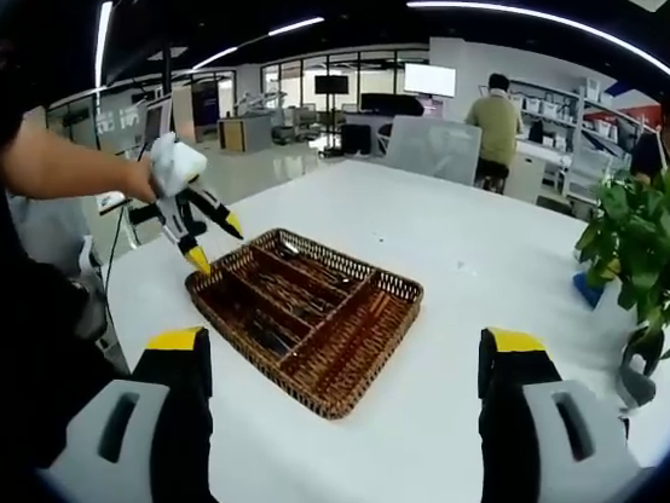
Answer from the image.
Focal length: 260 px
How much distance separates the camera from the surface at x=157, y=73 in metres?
I'd say 3.876 m.

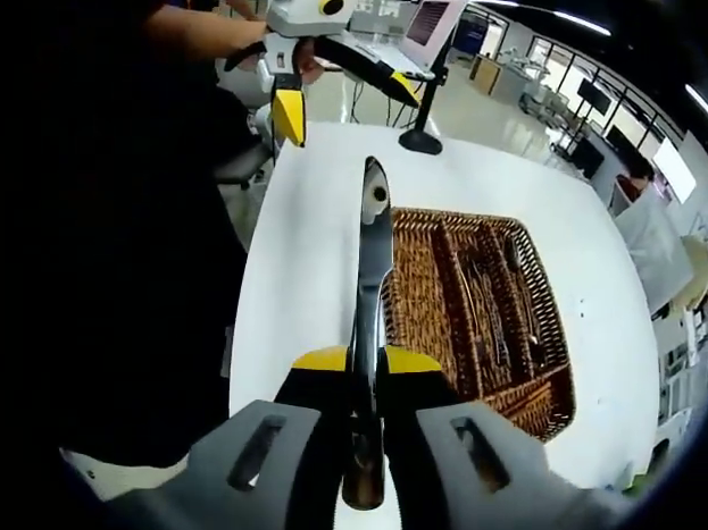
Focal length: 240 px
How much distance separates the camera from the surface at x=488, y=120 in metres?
I'd say 2.592 m.

